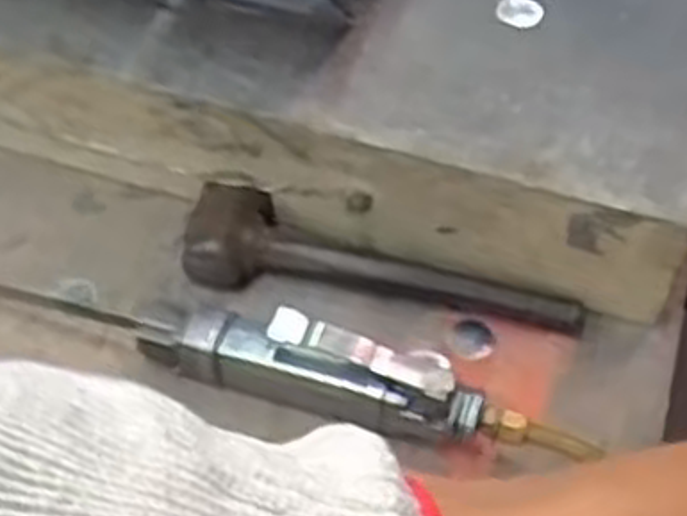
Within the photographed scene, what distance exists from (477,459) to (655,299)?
0.112 meters

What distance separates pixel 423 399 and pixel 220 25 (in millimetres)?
212

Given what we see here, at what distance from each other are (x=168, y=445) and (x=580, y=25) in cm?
45.6

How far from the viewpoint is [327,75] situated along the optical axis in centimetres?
59.9

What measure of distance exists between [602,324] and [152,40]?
25.4 centimetres

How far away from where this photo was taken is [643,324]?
594 mm

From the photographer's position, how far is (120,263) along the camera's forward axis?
0.618m

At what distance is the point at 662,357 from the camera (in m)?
0.590

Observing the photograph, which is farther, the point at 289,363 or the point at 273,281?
the point at 273,281

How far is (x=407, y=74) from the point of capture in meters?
0.595

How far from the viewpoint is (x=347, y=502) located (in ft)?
0.799

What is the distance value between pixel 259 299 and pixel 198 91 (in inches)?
4.05

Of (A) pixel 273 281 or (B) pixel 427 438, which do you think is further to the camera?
(A) pixel 273 281

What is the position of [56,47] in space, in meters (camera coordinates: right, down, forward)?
(-0.137, -0.101, 0.607)

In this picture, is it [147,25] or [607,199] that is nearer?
[607,199]

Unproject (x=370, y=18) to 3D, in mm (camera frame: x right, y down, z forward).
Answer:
(13, -119, 628)

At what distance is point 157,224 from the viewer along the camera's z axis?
639 millimetres

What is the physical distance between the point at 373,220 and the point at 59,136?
0.168 m

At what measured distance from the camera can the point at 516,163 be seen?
56.3cm

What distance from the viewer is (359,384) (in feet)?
1.769

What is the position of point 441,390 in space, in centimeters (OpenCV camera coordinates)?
(4.1, 5.5, 53.1)
